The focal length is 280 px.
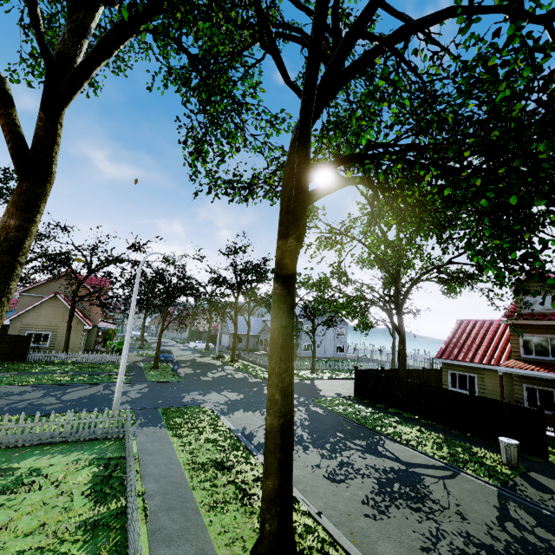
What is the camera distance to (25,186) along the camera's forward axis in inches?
362

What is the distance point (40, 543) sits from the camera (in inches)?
222

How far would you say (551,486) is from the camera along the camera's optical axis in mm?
9938

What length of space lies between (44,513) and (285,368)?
6550 mm

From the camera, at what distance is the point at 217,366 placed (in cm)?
3256

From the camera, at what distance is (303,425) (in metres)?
14.5

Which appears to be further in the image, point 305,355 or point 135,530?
point 305,355

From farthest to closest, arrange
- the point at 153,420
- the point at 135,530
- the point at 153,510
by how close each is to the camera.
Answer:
1. the point at 153,420
2. the point at 153,510
3. the point at 135,530

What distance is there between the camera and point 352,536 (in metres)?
6.85

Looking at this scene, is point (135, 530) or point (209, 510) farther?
point (209, 510)

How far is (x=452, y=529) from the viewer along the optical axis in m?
7.35

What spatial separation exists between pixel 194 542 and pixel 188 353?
40.0 meters

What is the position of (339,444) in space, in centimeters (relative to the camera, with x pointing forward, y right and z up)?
(1241, 277, -746)

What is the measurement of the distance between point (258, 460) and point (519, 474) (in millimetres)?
9974

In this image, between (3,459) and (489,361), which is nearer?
(3,459)

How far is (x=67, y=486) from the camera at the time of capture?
24.9ft

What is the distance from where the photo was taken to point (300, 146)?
5.92 meters

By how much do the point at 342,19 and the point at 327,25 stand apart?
3268mm

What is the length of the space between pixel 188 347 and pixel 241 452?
47.1 m

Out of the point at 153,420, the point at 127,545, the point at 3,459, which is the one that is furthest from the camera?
the point at 153,420

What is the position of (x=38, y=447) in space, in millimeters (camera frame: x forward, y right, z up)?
(9742, -8387, -5982)

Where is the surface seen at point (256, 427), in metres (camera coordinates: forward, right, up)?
(13.64, -1.04, -7.40)

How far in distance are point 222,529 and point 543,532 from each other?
28.3 feet
